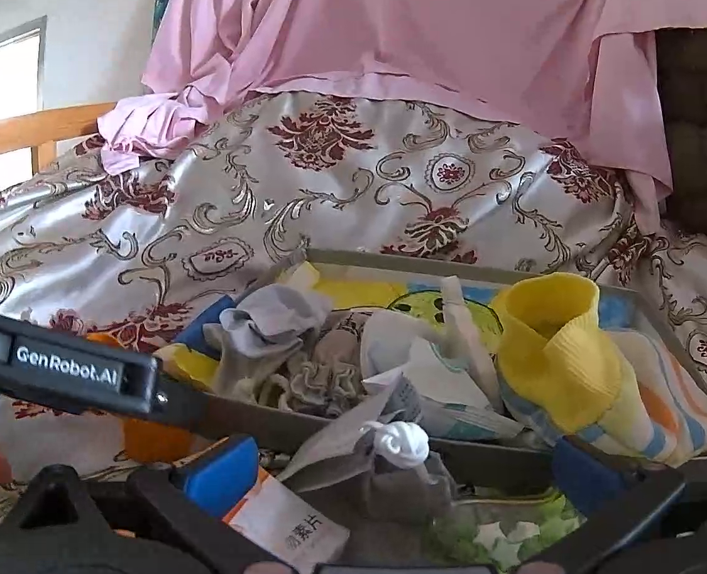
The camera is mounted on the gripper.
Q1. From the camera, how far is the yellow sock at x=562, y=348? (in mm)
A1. Approximately 172mm

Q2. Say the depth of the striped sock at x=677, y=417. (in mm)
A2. Approximately 178mm

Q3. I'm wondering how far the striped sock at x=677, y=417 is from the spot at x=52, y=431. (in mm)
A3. Approximately 350mm

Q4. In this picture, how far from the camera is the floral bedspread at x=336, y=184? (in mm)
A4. Approximately 566mm

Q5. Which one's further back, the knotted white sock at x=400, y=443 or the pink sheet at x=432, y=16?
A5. The pink sheet

